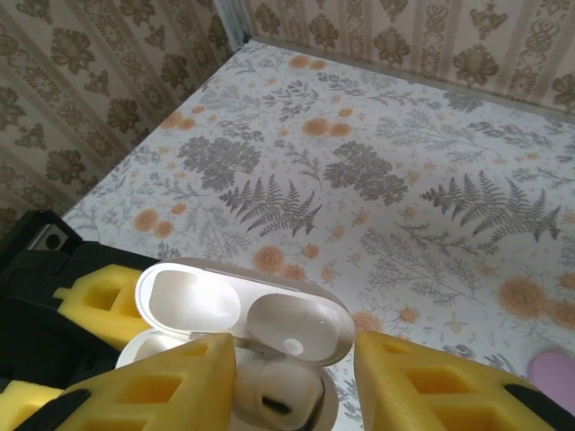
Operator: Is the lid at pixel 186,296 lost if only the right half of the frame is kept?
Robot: yes
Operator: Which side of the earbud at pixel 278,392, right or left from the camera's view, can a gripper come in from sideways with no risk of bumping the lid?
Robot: right
